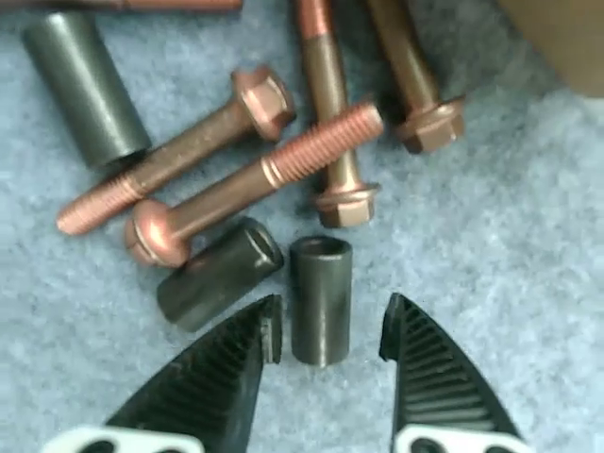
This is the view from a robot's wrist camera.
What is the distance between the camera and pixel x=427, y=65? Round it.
Along the camera's viewing axis, pixel x=427, y=65 is 0.11 metres out.

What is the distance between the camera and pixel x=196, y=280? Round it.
Along the camera's viewing axis, pixel x=196, y=280 is 0.12 metres out.

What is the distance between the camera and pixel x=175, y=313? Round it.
Along the camera's viewing axis, pixel x=175, y=313 is 0.12 metres out.

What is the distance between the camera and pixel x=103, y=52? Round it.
Along the camera's viewing axis, pixel x=103, y=52 is 0.11 metres out.

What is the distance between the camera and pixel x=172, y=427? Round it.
Along the camera's viewing axis, pixel x=172, y=427 is 0.08 metres out.

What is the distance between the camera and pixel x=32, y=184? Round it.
Along the camera's viewing axis, pixel x=32, y=184 is 0.12 metres out.

